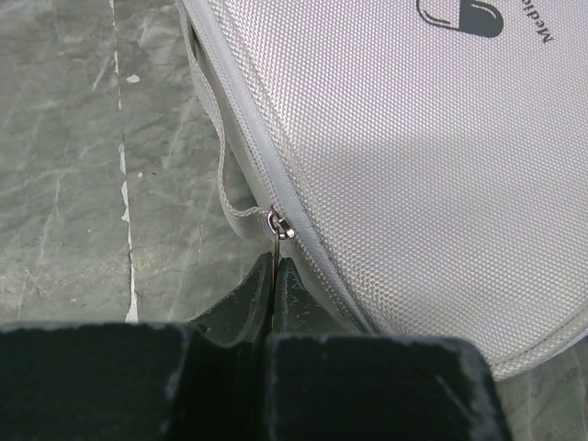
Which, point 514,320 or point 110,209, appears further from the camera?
point 110,209

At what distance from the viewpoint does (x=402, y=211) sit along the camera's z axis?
0.399 ft

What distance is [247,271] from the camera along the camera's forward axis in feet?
0.64

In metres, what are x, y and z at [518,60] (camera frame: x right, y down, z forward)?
(0.094, -0.068, 0.148)

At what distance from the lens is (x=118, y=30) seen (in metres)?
0.22

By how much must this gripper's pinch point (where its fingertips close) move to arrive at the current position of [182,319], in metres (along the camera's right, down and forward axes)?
(-0.050, 0.031, 0.033)

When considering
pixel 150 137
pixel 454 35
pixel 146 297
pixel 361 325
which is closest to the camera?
pixel 361 325

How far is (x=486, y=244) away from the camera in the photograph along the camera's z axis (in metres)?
0.12

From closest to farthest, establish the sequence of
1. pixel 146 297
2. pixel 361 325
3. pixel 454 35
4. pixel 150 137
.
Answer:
pixel 361 325
pixel 454 35
pixel 146 297
pixel 150 137

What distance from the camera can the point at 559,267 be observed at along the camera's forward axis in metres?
0.12

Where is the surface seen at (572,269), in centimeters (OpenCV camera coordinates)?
(9.9, 1.7, 12.6)

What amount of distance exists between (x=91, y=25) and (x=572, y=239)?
0.27 metres

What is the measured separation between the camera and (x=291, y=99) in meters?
0.12

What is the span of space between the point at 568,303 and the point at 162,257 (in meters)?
0.18

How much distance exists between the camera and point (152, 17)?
22.5cm

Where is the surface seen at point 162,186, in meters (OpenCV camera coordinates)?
(-0.072, -0.020, 0.198)

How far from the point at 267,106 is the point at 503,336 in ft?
0.35

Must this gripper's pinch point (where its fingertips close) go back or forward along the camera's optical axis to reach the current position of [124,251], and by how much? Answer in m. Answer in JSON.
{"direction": "forward", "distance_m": 0.036}

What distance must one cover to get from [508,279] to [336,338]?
11.2 cm

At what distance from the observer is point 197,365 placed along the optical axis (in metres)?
0.04

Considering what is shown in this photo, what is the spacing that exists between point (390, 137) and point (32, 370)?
11.8cm

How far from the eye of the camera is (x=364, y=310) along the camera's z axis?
11.5 centimetres

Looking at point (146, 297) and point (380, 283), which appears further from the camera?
point (146, 297)

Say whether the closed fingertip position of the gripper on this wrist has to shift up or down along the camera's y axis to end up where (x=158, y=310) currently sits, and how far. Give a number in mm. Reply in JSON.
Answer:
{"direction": "down", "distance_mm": 26}

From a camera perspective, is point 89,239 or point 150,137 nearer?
point 89,239

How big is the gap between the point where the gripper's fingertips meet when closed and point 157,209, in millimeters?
84

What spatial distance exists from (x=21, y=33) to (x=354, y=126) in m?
0.21
